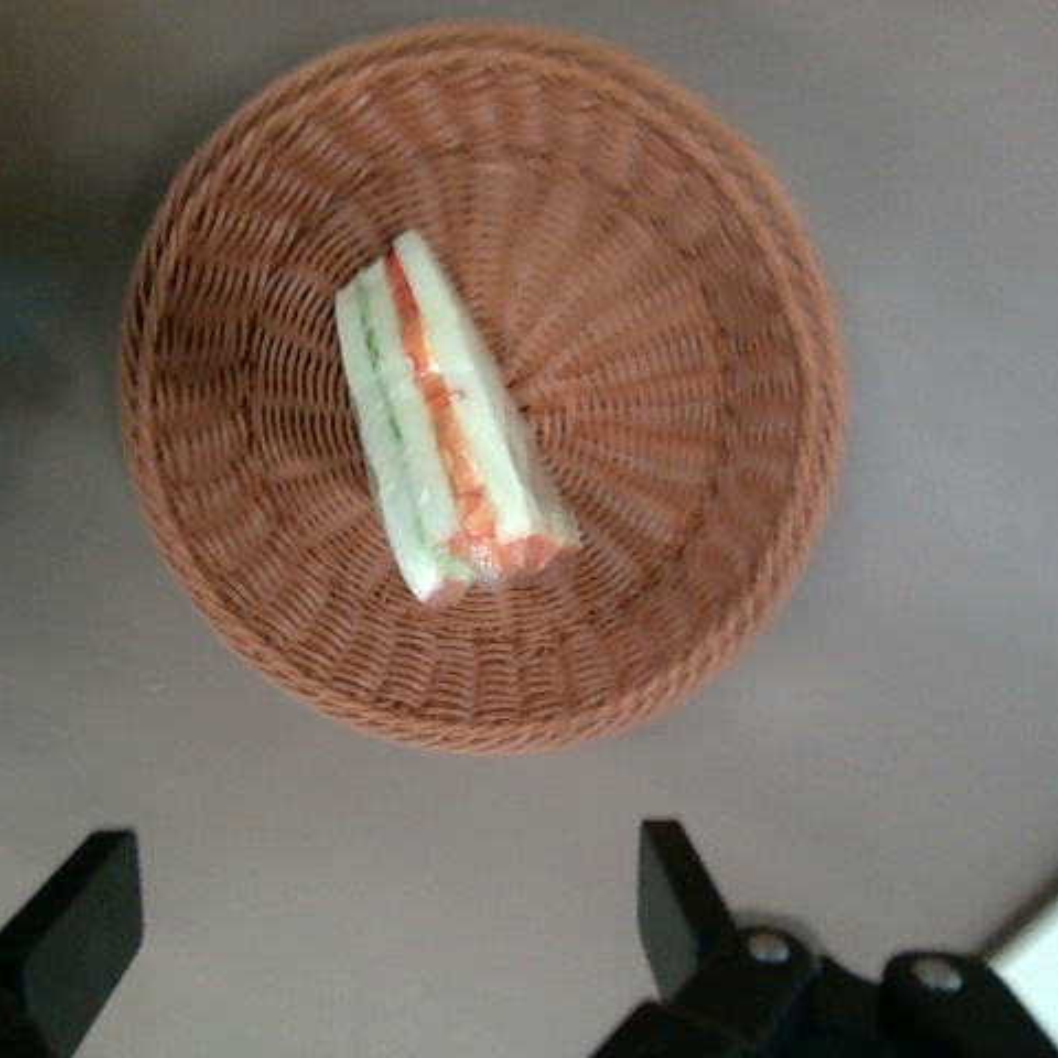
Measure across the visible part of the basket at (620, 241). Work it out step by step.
Physical span ≈ 29.1 cm
Opposite edges: (122, 390), (843, 390)
Span in pixels = 843 - 122 = 721 px
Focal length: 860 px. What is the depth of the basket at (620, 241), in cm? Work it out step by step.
Distance from the camera = focal length * physical span / span in pixels = 860 * 29.1 / 721 = 34.7 cm
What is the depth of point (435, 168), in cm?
35.8
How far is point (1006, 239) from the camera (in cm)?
35.8
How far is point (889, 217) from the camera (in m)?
0.36
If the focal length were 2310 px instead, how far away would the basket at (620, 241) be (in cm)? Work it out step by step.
Distance from the camera = focal length * physical span / span in pixels = 2310 * 29.1 / 721 = 93.2 cm
